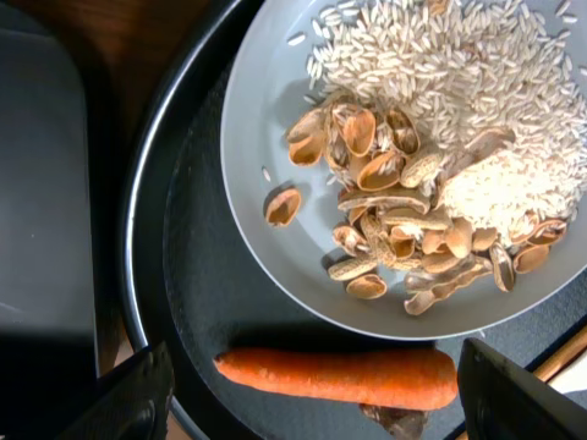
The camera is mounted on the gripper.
Suppose a camera move to centre the carrot near <395, 378> is too small. Which side of centre will the carrot near <395, 378> still be on, left or right?
A: right
B: left
A
In the camera image, which side of the carrot near <395, 378>, left or right, is the one farther from the gripper?
A: right
B: left
A
